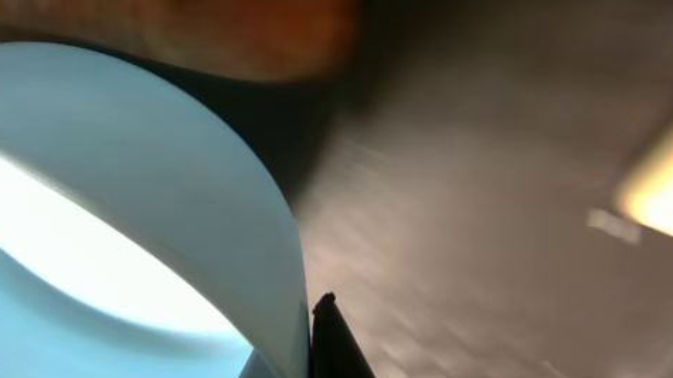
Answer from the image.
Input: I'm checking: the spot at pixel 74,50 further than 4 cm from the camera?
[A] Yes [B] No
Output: A
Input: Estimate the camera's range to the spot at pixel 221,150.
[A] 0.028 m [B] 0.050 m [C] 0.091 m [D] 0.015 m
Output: C
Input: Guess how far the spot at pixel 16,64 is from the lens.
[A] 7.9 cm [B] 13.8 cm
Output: A
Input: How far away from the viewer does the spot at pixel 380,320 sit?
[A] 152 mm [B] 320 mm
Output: A
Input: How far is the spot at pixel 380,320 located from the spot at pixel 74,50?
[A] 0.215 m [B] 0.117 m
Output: B
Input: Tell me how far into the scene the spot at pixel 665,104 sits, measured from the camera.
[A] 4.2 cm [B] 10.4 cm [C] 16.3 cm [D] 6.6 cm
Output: B
